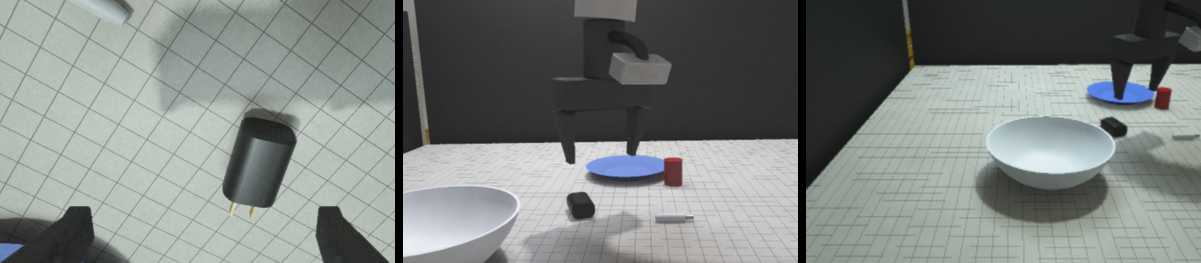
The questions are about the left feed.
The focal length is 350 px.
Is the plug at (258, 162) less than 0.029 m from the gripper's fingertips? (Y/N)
N
